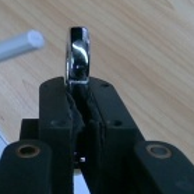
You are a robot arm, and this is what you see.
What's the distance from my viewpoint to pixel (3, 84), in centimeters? 26.3
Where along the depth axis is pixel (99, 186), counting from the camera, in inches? 3.2
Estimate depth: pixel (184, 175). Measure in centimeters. 6.7
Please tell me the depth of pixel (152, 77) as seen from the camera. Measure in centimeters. 29.7
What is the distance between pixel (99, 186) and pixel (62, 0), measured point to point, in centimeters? 25.5
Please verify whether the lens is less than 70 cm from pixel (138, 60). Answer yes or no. Yes.
